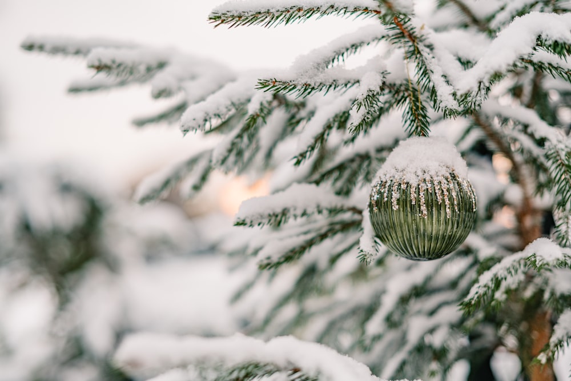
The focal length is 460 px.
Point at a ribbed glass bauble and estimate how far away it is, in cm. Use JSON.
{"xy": [422, 200], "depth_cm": 33.1}
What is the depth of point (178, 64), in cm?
47.7
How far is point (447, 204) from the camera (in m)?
0.33
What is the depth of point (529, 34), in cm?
29.5
